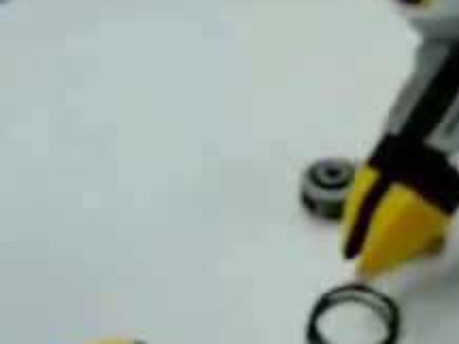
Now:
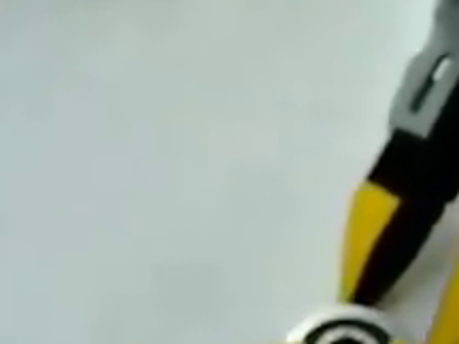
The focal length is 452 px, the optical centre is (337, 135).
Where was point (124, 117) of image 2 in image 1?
[250, 64]
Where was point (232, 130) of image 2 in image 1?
[316, 79]
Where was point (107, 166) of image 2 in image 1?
[236, 89]
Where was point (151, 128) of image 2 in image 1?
[267, 72]
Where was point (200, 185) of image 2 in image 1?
[290, 105]
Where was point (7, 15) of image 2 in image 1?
out of view
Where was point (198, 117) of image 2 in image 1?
[297, 70]
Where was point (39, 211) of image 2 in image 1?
[191, 107]
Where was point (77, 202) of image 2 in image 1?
[216, 105]
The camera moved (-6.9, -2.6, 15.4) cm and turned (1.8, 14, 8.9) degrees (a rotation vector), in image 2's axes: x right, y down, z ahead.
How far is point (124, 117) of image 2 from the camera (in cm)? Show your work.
Match in image 1: (250, 64)
Lens distortion: too large to triangulate
Depth ≈ 28.1 cm
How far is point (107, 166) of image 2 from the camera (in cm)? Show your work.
Match in image 1: (236, 89)
Lens distortion: too large to triangulate
Depth ≈ 23.5 cm
